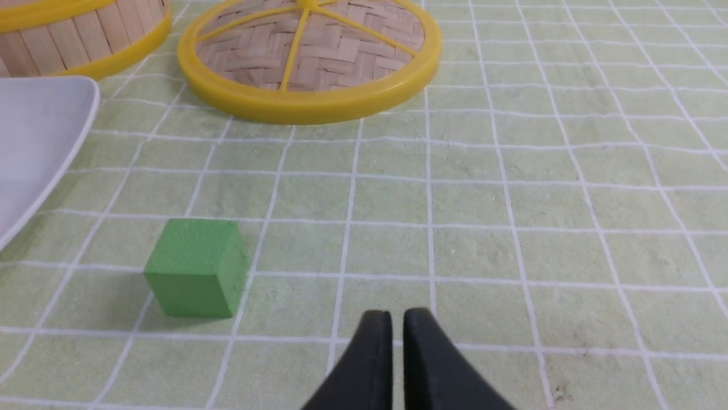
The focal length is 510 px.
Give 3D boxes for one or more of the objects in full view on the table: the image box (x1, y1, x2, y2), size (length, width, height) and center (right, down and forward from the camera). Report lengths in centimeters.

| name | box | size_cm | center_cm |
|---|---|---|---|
| green block | [144, 219, 249, 318] | [3.6, 3.3, 3.5] | [-7.9, 3.3, 25.5] |

